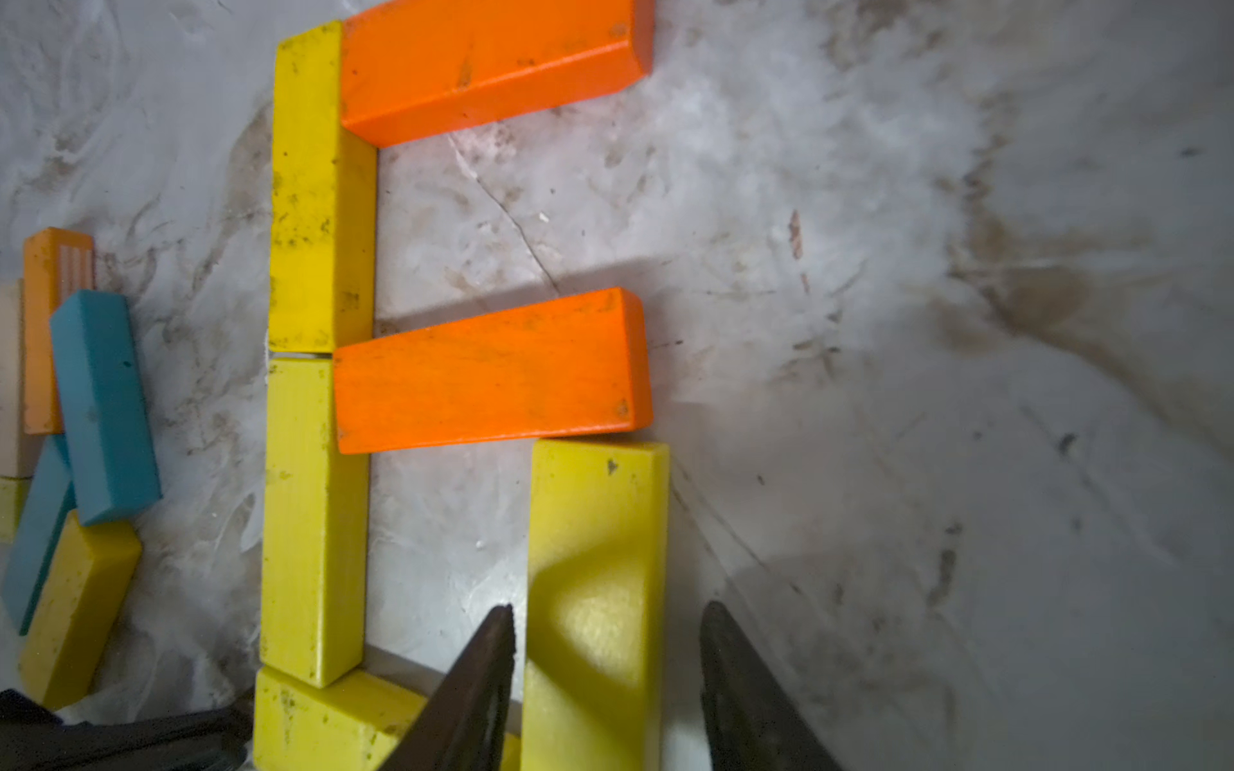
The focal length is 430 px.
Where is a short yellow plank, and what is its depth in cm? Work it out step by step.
Position in the image: (314, 544)
Opposite edges: (264, 521), (366, 524)
Apparent size = sqrt((366 - 264)**2 + (524 - 521)**2) = 102 px
True size ~ 3.1 cm
Distance = focal length * true size / apparent size = 430 * 3.1 / 102 = 13.1 cm
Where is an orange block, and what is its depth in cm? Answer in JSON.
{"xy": [537, 371], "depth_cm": 9.7}
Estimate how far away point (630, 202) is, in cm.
10.5
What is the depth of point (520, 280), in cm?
11.6
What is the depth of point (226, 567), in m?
0.164
